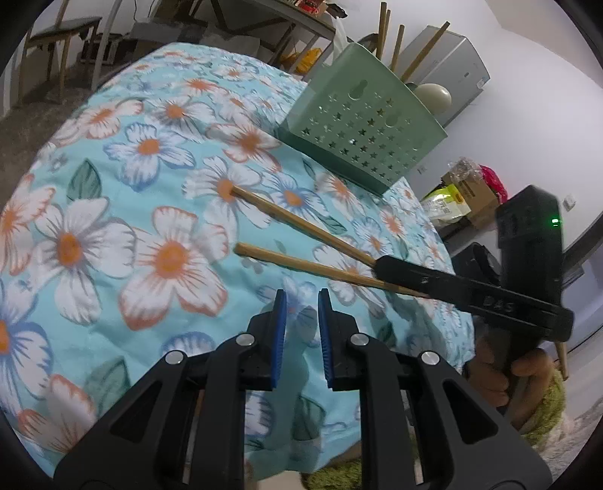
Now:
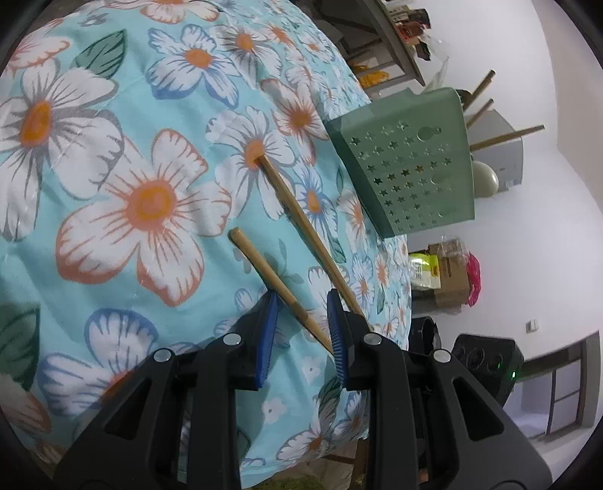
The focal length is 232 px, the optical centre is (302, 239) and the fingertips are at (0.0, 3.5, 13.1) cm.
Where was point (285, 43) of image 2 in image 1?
[207, 90]
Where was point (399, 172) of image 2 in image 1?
[357, 135]
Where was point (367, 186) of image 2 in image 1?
[338, 160]
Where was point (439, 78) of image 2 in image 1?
[338, 41]
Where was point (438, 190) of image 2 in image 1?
[399, 130]
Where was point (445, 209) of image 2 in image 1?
[416, 141]
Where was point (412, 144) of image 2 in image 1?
[351, 107]
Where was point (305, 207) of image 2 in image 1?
[287, 206]
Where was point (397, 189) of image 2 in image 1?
[364, 148]
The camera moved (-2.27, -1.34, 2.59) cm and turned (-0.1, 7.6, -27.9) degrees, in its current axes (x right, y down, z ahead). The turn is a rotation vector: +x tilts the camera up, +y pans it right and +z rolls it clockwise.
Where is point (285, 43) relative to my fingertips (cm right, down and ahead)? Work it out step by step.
Same point in image 1: (207, 90)
Lens distortion: large, but it mostly cancels out here
With the camera's turn undone = (207, 90) rotated by (0.1, -7.6, 27.9) degrees = (257, 47)
Parallax in x = 257 − 285 = -28 px
Pixels from centre = 257 − 302 = -45 px
Depth = (focal length × move right − pixels from centre × move ahead) / parallax = (232 × (-2.27) − (-45) × 2.59) / (-28) = (-526.64 − (-116.55)) / (-28) = -410.09 / (-28) = 14.6 cm
Right of the camera ≈ -1.5 cm
Down from the camera ≈ -16.9 cm
Offset = (right, down, depth) − fingertips = (-1.5, -16.9, 14.6) − (0.0, 3.5, 13.1) = (-1.5, -20.4, 1.5) cm
Is that point where the fingertips would close? no
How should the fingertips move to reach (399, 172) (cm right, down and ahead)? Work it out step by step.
Same point in image 1: (357, 135)
Lens distortion: small
With the camera's turn undone = (357, 135) rotated by (0.1, -7.6, 27.9) degrees = (367, 168)
Parallax in x = 367 − 399 = -32 px
Pixels from centre = 367 − 302 = 65 px
Depth = (focal length × move right − pixels from centre × move ahead) / parallax = (232 × (-2.27) − 65 × 2.59) / (-32) = (-526.64 − 168.35) / (-32) = -694.99 / (-32) = 21.7 cm
Right of the camera ≈ 10.0 cm
Down from the camera ≈ -6.9 cm
Offset = (right, down, depth) − fingertips = (10.0, -6.9, 21.7) − (0.0, 3.5, 13.1) = (10.0, -10.4, 8.6) cm
Is that point where the fingertips would close? no
